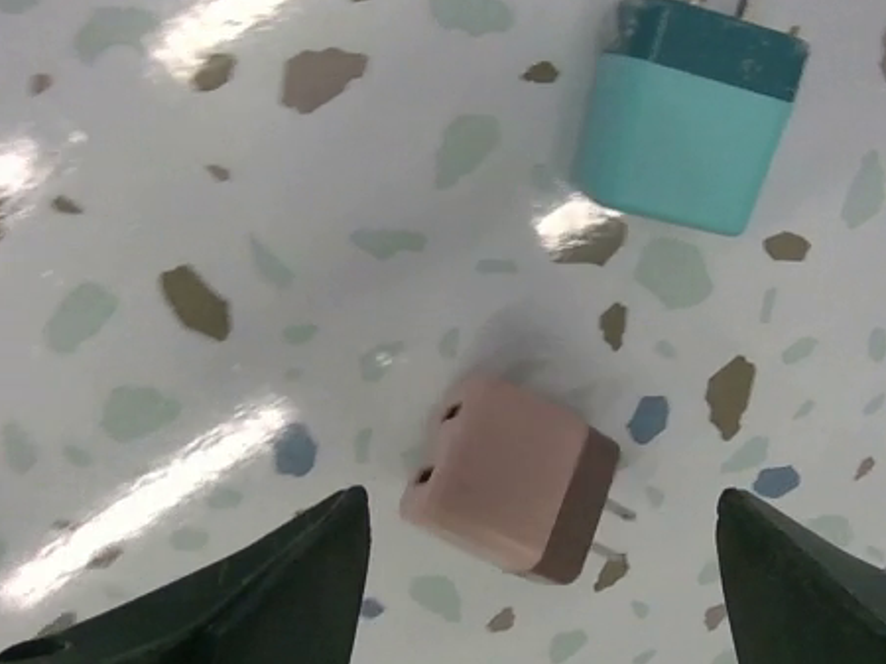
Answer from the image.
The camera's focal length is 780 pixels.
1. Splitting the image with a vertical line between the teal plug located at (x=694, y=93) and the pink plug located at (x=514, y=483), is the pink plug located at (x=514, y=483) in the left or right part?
Left.
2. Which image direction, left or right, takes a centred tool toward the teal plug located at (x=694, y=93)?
Right.
